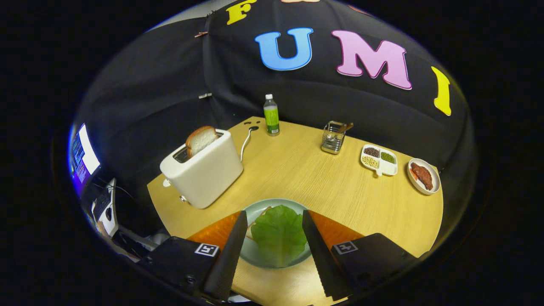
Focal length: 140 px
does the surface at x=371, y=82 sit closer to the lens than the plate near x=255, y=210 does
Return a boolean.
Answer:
False
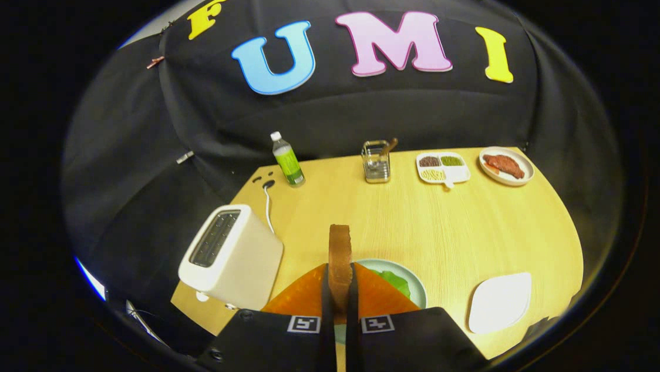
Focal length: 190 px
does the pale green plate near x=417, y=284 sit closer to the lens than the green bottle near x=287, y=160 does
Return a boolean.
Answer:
True
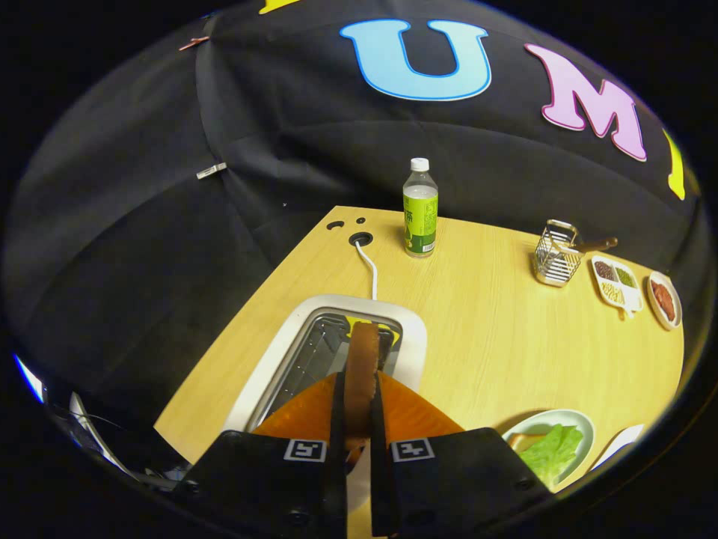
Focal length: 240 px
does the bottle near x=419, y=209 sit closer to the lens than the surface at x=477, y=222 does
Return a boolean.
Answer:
True
